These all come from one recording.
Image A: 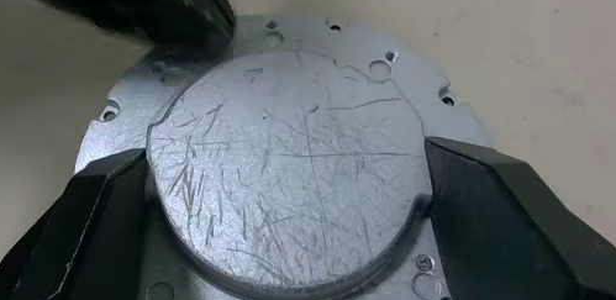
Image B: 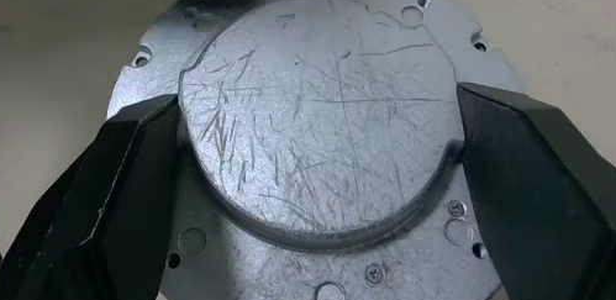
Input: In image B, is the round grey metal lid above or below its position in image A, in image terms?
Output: above
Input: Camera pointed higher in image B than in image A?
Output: no
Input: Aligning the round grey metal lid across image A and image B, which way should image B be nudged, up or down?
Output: down
